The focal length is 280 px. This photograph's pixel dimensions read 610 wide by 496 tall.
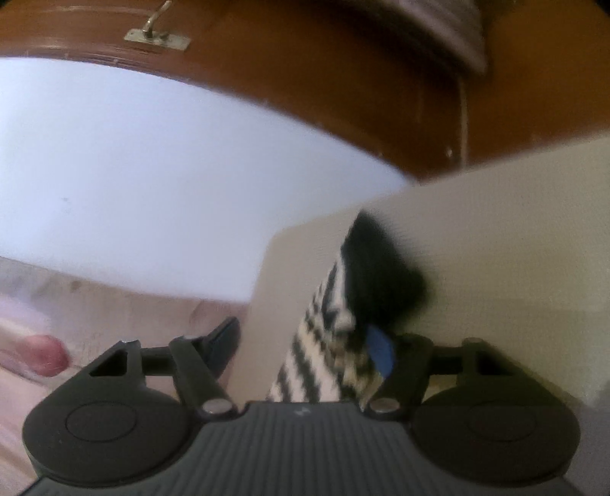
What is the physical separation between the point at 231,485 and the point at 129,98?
65.4 cm

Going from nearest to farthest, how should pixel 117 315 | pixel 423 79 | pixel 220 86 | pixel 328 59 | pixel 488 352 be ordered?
pixel 488 352 → pixel 117 315 → pixel 220 86 → pixel 328 59 → pixel 423 79

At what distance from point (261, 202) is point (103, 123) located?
385 mm

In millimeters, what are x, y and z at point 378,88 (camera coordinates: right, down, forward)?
(187, -445, 647)

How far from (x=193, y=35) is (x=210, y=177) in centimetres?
37.4

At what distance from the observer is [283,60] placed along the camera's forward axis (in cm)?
55.6

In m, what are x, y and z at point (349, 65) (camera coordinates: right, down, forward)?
(0.109, -0.498, 0.618)

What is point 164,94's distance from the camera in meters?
0.469

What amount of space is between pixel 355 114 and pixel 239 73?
28.9cm

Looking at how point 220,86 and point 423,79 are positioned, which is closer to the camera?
point 220,86

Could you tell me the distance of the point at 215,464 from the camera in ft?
0.125

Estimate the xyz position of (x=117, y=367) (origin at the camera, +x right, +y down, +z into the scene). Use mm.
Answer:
(-61, 36, 72)

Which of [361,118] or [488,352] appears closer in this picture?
[488,352]

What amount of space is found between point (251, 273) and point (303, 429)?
1.627 ft

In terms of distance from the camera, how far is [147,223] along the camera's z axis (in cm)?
46.4

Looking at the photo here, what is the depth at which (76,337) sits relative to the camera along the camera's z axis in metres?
0.388

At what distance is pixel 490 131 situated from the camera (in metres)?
0.686

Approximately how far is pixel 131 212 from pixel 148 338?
0.769ft

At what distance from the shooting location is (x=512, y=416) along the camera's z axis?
0.140 feet

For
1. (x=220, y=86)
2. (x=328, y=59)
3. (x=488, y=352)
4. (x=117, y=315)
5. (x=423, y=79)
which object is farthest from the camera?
(x=423, y=79)

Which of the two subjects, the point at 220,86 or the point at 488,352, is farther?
the point at 220,86

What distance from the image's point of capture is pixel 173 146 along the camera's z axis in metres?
0.481

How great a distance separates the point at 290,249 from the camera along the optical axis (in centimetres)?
42.9
